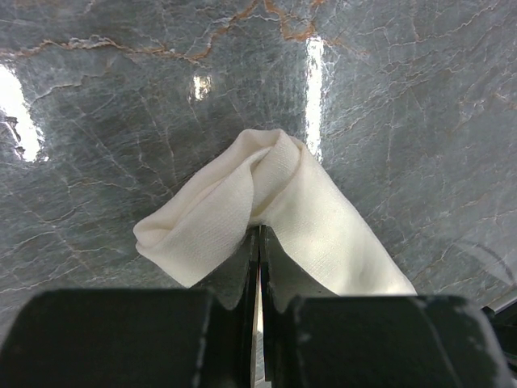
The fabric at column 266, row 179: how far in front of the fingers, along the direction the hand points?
0.5 inches in the pointing direction.
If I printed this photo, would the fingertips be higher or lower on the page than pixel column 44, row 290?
In the photo, the fingertips appear higher than pixel column 44, row 290.
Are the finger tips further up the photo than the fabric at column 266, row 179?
No.
